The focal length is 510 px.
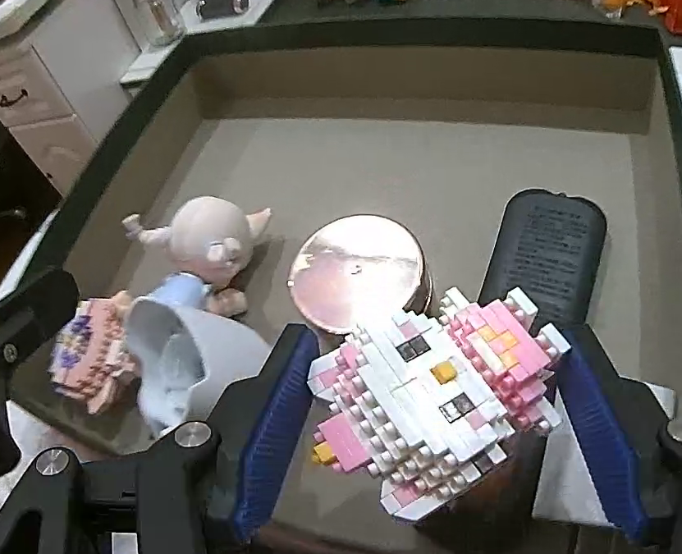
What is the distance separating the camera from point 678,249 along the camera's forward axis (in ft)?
0.484

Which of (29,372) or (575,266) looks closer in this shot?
(575,266)

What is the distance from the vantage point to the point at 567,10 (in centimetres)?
74.1

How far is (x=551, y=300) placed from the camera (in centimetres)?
16.9

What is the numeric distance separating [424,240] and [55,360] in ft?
0.589

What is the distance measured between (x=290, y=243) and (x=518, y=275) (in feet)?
0.344

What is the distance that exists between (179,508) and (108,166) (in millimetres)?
217

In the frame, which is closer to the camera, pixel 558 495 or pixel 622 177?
pixel 558 495

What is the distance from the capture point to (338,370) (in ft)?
0.341

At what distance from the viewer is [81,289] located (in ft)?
0.765

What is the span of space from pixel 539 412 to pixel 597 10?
0.894m

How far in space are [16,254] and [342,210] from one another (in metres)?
1.626

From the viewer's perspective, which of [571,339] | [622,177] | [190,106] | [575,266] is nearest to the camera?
[571,339]

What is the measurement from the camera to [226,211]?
0.208 metres

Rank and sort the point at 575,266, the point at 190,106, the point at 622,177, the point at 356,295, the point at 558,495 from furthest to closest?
the point at 190,106 > the point at 622,177 > the point at 575,266 > the point at 356,295 > the point at 558,495

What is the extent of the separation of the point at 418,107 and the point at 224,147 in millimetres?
114

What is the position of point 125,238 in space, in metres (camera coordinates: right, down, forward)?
(-0.118, -0.017, 0.257)

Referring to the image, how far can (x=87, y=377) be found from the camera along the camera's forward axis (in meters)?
0.193

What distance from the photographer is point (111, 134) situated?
238 mm

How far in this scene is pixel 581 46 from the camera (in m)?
0.197

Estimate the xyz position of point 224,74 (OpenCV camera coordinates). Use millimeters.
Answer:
(-74, -118, 282)

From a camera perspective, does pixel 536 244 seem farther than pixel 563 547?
Yes

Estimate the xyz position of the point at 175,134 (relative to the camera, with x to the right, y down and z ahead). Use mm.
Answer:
(-101, -80, 281)
